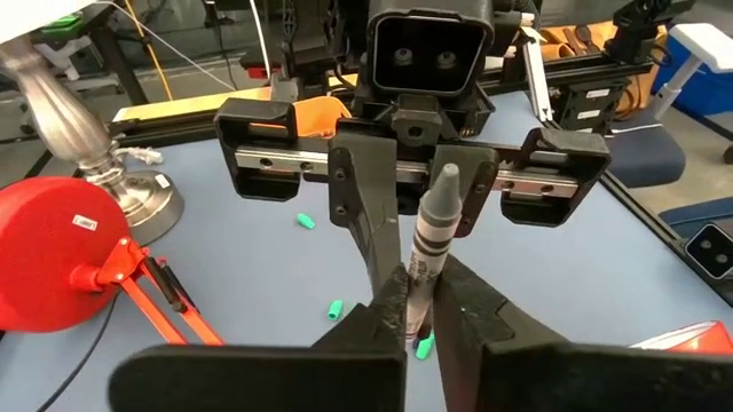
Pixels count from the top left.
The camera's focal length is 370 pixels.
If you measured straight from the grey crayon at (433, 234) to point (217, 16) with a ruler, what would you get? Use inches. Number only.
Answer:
46.0
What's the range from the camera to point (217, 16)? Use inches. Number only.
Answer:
40.1
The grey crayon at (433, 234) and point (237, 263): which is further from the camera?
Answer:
point (237, 263)
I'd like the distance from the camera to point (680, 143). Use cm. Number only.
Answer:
181.2
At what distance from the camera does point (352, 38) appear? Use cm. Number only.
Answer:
25.9
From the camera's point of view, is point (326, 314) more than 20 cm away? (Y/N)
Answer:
Y
